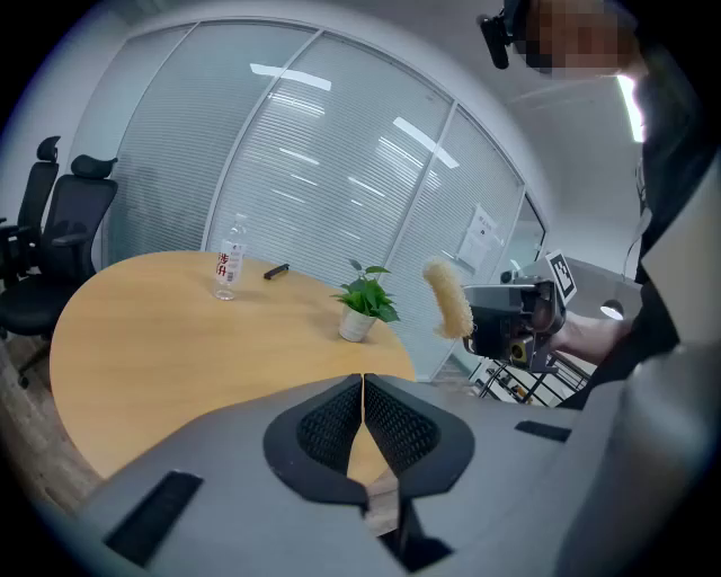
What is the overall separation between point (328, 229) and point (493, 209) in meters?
1.333

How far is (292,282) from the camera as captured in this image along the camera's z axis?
0.737 m

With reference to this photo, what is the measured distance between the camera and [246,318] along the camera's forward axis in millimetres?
374

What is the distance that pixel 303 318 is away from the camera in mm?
495

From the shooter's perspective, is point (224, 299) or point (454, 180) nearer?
point (224, 299)

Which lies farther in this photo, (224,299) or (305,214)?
(305,214)

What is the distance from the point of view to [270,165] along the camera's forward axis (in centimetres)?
75.9

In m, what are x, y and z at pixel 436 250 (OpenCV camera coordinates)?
(0.539, -0.274, 1.117)

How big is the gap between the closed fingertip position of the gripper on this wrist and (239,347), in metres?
0.305

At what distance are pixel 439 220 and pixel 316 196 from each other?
81.7cm

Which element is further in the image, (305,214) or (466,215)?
(466,215)

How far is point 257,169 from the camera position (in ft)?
2.459

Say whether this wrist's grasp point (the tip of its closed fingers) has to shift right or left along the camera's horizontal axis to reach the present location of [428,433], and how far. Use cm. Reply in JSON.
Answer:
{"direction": "right", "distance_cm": 1.8}

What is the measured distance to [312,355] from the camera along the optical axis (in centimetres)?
36.0

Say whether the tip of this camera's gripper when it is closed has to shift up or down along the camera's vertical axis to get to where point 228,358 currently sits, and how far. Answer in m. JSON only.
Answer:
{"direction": "down", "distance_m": 0.071}

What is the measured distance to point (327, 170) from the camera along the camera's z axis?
83.8cm

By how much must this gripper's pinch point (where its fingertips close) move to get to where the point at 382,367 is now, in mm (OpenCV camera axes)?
(51, 149, 304)

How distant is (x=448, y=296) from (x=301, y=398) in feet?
0.465

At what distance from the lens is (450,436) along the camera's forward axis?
42mm

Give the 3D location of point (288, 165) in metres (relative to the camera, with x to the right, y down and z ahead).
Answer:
(-0.392, -0.695, 0.783)

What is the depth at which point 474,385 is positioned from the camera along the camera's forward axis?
1.476 metres

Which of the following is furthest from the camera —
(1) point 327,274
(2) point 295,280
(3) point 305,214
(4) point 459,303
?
(1) point 327,274

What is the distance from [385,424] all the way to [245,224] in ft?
1.604

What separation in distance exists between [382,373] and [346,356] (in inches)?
3.88

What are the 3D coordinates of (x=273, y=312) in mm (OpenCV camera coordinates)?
(-245, 65, 450)

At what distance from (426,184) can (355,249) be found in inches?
25.33

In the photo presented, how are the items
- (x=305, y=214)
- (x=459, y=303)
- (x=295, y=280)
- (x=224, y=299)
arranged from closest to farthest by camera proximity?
(x=459, y=303), (x=224, y=299), (x=295, y=280), (x=305, y=214)
